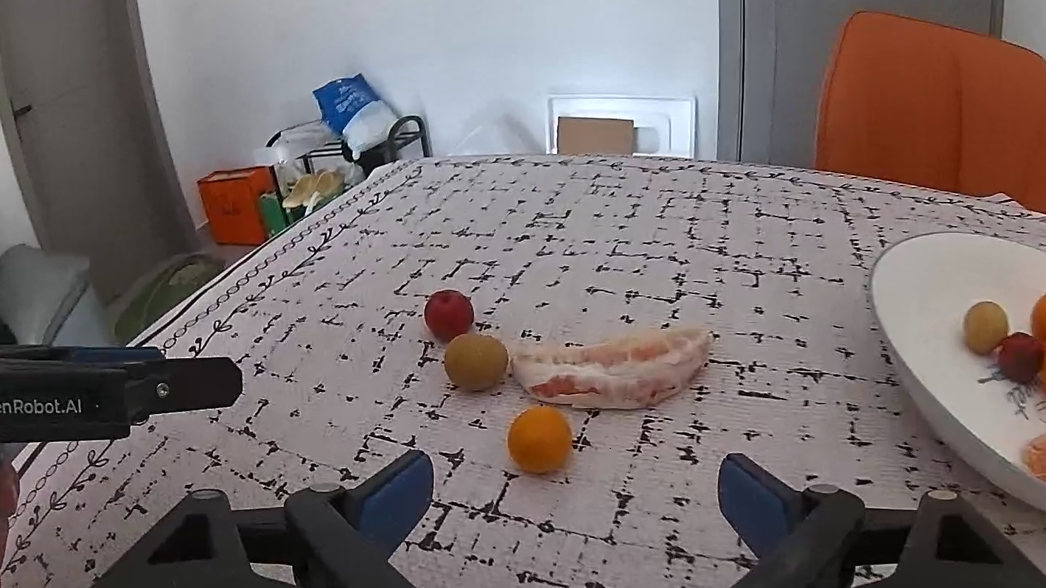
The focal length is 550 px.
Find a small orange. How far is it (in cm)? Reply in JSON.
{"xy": [540, 440], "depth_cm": 19.3}
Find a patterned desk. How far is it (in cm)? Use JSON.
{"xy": [632, 225], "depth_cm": 35.9}
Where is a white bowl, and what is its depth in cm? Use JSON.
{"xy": [920, 313], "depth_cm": 23.4}
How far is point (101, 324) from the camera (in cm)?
110.3
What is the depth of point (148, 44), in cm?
170.2
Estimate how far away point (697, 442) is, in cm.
20.7
